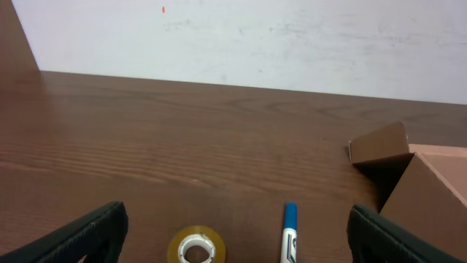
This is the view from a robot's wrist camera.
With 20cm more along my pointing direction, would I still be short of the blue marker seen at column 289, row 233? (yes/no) no
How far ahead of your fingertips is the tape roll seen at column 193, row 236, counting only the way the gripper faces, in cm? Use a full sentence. The axial distance from the jaws to the tape roll seen at column 193, row 236 is 9.7cm.
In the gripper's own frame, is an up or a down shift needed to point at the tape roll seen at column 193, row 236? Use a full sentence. To aim directly at the tape roll seen at column 193, row 236, the end effector must shift, in its own frame, down.
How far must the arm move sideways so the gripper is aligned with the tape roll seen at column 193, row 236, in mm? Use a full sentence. The left/right displacement of the tape roll seen at column 193, row 236 relative to the tool tip is 42mm left.
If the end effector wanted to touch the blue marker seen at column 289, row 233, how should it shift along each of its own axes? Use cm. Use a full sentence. In the end effector's own frame, reaching the blue marker seen at column 289, row 233 takes a move of 5.7cm right, 13.4cm down and 10.6cm forward.
